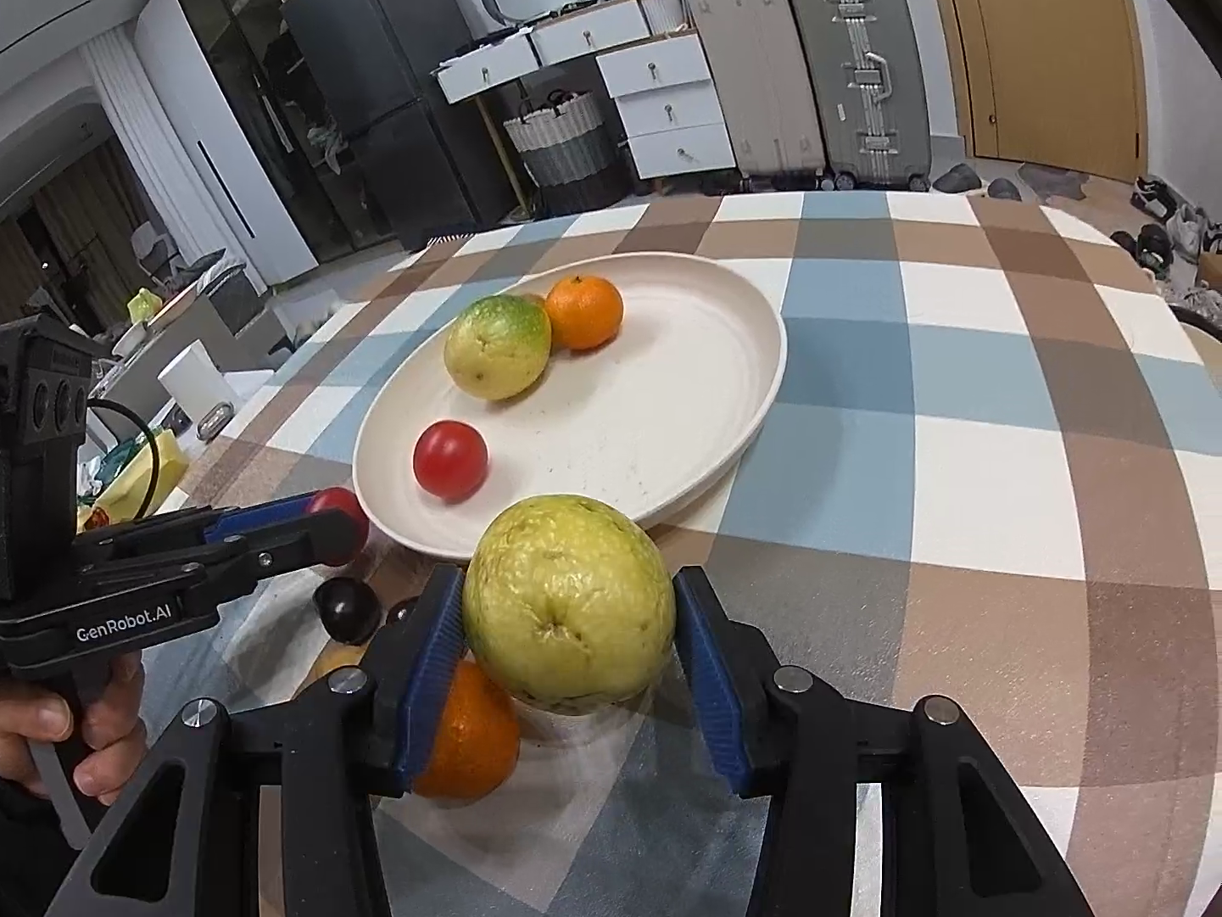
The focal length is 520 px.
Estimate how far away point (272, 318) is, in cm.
150.3
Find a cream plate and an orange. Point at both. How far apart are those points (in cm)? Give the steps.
Cream plate: pixel (635, 423), depth ≈ 20.7 cm
Orange: pixel (583, 309), depth ≈ 22.6 cm
Offset in the image plane ≈ 5.6 cm
Depth offset = 22.6 - 20.7 = 1.9 cm
Total distance = √(offset in the image plane² + depth offset²) = √(5.6² + 1.9²) = 5.9 cm
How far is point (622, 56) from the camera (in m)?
1.20
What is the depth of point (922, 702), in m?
0.06
